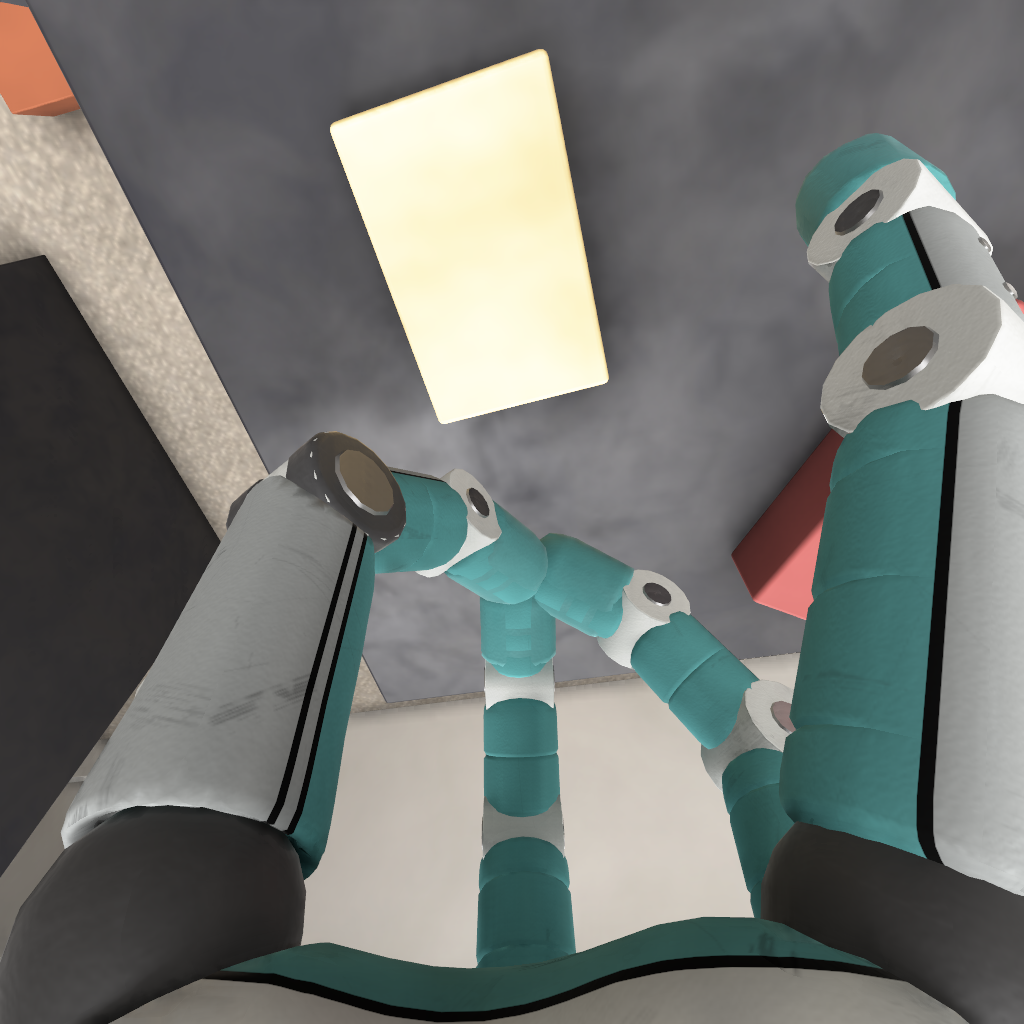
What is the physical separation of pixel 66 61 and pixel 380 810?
1.050m

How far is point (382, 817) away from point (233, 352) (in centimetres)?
97.2

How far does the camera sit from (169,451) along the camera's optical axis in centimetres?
83.9

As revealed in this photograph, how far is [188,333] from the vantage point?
0.742 meters

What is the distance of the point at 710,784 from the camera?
894mm

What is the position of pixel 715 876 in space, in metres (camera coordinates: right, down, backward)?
(0.286, 0.512, -0.787)

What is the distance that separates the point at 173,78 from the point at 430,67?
0.070 meters

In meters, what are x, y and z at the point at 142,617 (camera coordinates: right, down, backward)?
(-0.492, 0.140, -0.746)

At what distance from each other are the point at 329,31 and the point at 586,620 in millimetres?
165

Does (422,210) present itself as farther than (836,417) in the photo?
Yes

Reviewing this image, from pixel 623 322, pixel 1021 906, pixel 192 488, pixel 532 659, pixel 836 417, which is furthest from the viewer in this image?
pixel 192 488

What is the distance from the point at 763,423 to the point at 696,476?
30mm

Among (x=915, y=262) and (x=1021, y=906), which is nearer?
(x=1021, y=906)

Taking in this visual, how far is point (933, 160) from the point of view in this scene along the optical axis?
160 millimetres

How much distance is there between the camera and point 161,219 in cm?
17.2

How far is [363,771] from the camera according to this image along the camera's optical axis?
1.047 meters

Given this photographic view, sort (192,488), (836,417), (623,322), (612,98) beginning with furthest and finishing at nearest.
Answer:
(192,488) > (623,322) > (612,98) > (836,417)

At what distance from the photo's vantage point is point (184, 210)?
6.71 inches

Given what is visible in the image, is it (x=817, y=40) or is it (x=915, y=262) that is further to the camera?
(x=817, y=40)

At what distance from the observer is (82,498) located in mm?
686

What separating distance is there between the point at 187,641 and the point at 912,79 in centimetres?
21.1

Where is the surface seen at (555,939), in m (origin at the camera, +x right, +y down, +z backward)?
(0.008, 0.080, -0.105)

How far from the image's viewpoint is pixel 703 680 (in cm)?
10.9
